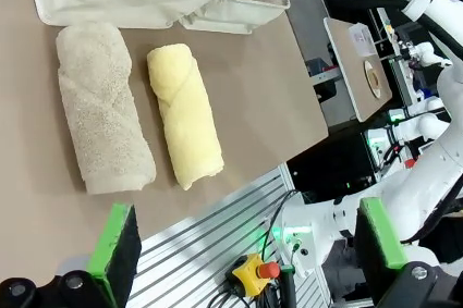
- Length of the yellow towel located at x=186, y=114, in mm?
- 205 millimetres.
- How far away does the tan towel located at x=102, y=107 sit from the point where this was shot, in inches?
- 16.9 inches.
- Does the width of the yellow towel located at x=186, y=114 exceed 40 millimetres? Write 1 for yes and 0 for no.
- 1
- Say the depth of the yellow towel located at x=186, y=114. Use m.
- 0.580 metres.
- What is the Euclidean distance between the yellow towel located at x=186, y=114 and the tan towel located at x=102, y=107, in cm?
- 17.0 centimetres.
